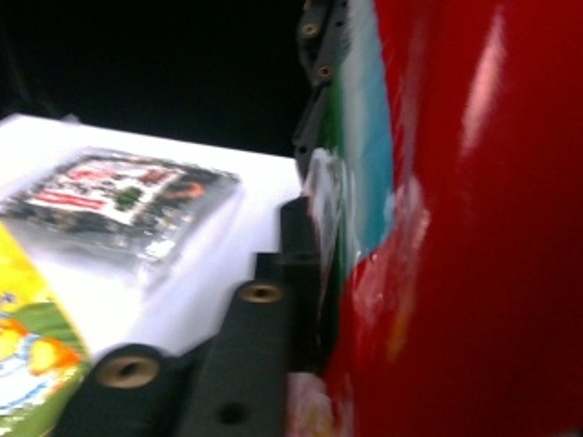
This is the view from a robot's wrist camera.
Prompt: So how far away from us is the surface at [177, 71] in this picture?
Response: Estimated at 925 mm.

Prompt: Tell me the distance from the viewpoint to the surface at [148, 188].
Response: Somewhere near 371 mm.

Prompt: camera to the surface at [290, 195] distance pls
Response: 450 mm, roughly.

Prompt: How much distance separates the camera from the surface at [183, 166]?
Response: It's about 417 mm away.

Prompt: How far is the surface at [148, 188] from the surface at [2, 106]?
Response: ~1201 mm

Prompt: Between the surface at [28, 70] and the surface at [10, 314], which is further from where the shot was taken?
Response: The surface at [28, 70] is further.

